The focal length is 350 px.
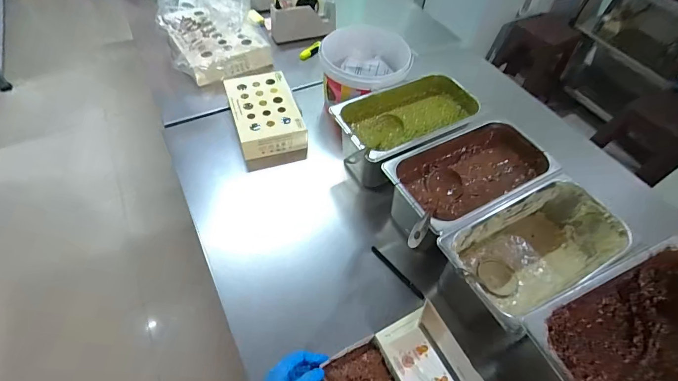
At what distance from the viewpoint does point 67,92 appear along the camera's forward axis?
6.179ft

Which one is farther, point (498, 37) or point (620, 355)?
point (498, 37)

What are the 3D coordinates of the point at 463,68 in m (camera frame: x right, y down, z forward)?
(0.431, -0.421, 1.204)

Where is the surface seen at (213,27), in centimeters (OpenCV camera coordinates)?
(-34.8, -45.2, 96.7)

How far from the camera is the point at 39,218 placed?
196.0 cm

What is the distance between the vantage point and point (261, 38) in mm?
1029

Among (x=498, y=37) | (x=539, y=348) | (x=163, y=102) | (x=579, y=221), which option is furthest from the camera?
(x=498, y=37)

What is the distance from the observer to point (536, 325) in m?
0.448

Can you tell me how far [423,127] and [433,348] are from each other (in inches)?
18.05

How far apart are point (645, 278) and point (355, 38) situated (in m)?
0.794

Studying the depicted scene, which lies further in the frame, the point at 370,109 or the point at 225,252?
the point at 370,109

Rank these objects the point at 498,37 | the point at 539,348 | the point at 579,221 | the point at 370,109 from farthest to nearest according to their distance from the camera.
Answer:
1. the point at 498,37
2. the point at 370,109
3. the point at 579,221
4. the point at 539,348

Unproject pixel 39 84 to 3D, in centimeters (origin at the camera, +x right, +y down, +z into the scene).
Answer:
(-156.5, -55.7, 182.3)

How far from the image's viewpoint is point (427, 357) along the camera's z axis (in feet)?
1.802

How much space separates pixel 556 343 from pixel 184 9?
1.241m

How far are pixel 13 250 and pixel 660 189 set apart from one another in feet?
11.235

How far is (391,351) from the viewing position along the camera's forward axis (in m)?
0.552

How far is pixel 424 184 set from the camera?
27.20 inches

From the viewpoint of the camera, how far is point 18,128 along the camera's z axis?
1.833 metres

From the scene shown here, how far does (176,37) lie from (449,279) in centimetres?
94.7

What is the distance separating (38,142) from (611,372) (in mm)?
2494

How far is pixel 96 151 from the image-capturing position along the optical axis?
2005 mm

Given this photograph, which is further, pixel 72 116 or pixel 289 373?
pixel 72 116
